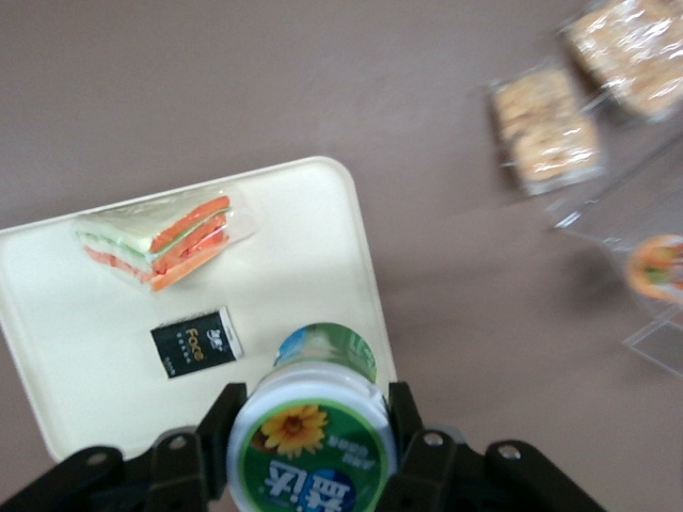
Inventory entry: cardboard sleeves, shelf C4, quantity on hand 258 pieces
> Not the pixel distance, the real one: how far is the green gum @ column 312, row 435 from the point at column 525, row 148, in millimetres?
About 319 mm.
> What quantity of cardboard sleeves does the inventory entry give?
The entry gives 258 pieces of cardboard sleeves on hand.
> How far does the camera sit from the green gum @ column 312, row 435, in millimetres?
About 122 mm.
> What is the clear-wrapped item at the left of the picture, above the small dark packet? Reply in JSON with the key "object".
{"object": "wrapped sandwich"}
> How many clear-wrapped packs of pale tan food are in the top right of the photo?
Two packs
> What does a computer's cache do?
A cache keeps often-used data close at hand so the computer can get to it faster.
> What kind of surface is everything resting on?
A plain grey-brown surface
